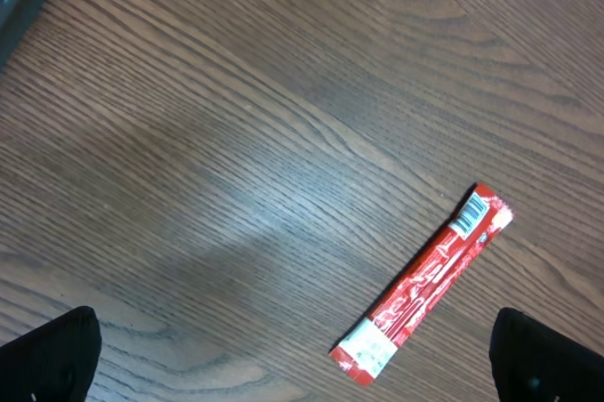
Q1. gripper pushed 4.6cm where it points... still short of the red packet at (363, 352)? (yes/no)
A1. Yes

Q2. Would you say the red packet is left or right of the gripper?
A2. right

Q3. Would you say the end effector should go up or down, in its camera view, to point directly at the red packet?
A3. down

